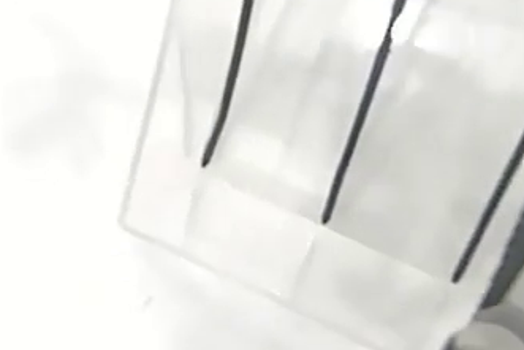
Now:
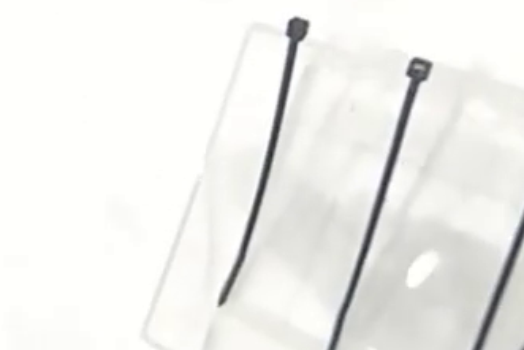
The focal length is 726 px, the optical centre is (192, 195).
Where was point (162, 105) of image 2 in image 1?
out of view
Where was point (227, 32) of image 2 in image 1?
out of view
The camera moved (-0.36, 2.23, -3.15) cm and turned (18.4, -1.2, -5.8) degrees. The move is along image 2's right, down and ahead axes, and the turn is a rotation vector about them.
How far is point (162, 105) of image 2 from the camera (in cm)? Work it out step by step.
Same point in image 1: out of view, so can't triangulate
Depth by eye ≈ 23.8 cm
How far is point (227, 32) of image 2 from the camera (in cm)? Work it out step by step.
Same point in image 1: out of view, so can't triangulate
Depth by eye ≈ 22.6 cm
